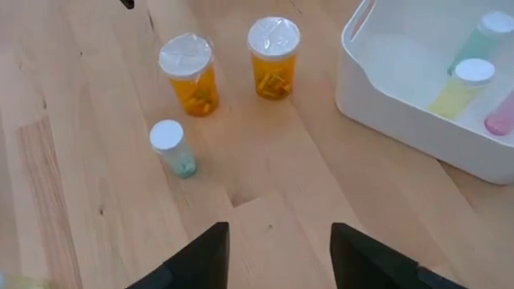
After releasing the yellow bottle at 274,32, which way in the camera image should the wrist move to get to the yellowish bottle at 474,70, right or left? right
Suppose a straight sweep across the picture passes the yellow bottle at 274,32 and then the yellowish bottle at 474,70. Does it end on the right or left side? right
